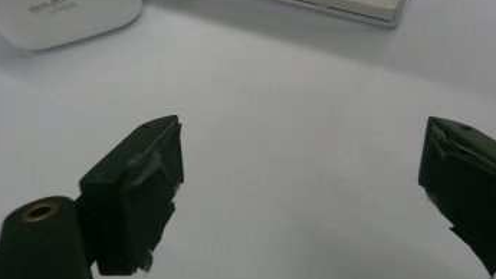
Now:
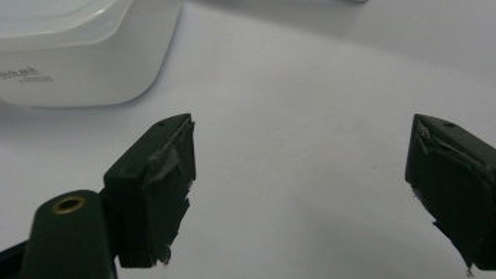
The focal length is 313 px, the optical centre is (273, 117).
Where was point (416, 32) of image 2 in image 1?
[449, 59]
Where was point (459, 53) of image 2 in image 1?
[495, 82]
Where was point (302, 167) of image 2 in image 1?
[343, 200]
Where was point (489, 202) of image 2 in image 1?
on the gripper
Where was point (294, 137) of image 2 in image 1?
[332, 167]
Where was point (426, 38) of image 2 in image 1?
[460, 65]
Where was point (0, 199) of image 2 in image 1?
hidden
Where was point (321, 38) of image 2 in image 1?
[353, 63]
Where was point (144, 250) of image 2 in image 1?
on the gripper
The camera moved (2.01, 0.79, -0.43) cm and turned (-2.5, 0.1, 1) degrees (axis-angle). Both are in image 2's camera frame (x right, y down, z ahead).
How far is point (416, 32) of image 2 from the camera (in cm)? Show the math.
In image 1: (449, 59)
Lens distortion: small
Corrected for the turn = (449, 59) rotated by (2.5, -0.1, -1) degrees = (449, 42)
Parallax in x = 449 - 416 = 33 px
Pixels from centre = 449 - 273 = 176 px
Depth = (focal length * move right - pixels from centre * move ahead) / parallax = (313 * 2.01 - 176 * (-0.43)) / 33 = (629.13 - (-75.68)) / 33 = 704.81 / 33 = 21.4 cm
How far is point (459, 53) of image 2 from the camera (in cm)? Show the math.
In image 1: (495, 82)
Lens distortion: small
Corrected for the turn = (495, 82) rotated by (2.5, -0.1, -1) degrees = (495, 64)
Parallax in x = 495 - 459 = 36 px
Pixels from centre = 495 - 273 = 222 px
Depth = (focal length * move right - pixels from centre * move ahead) / parallax = (313 * 2.01 - 222 * (-0.43)) / 36 = (629.13 - (-95.46)) / 36 = 724.59 / 36 = 20.1 cm
